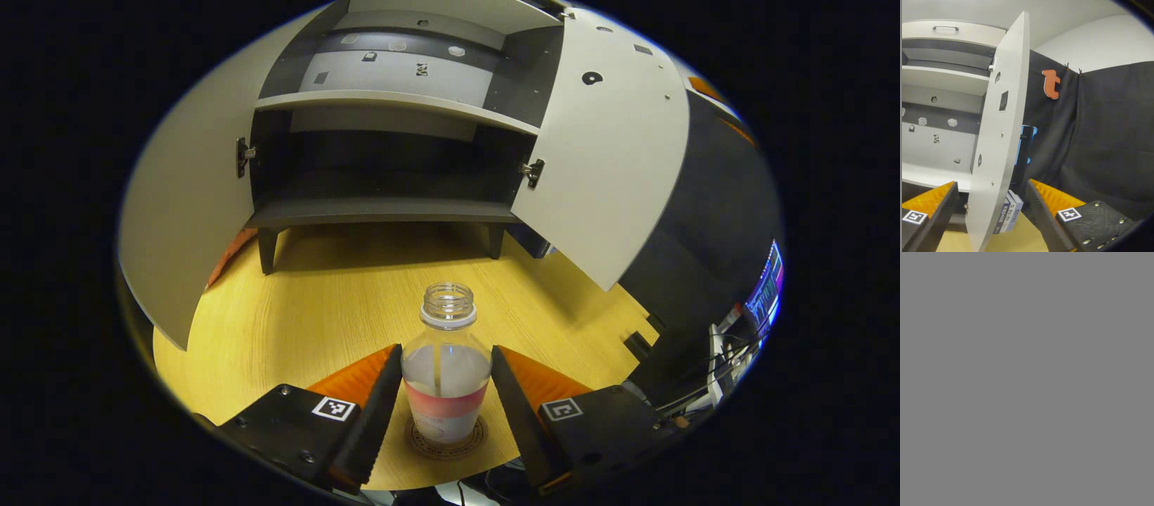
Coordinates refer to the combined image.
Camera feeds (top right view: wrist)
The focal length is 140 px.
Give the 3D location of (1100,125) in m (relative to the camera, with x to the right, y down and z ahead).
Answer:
(0.585, -0.007, 0.958)

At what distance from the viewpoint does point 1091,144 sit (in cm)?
99.8

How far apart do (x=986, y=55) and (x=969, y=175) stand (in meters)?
0.70

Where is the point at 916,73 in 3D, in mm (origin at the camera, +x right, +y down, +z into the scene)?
(-395, -233, 335)

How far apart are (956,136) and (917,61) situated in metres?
0.55

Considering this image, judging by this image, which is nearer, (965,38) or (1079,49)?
(965,38)

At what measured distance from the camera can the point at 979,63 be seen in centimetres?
58.3

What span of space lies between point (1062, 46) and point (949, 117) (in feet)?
5.73

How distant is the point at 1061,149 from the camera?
45.31 inches

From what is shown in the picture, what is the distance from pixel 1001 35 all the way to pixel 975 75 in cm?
25.1

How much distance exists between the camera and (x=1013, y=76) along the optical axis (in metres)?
0.22

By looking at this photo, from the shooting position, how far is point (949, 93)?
616 mm

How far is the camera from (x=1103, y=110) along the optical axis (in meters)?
0.94

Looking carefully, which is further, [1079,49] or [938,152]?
[1079,49]

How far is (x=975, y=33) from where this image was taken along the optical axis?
0.39 meters

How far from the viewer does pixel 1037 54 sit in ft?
3.29

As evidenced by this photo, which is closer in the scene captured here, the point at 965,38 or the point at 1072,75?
the point at 965,38
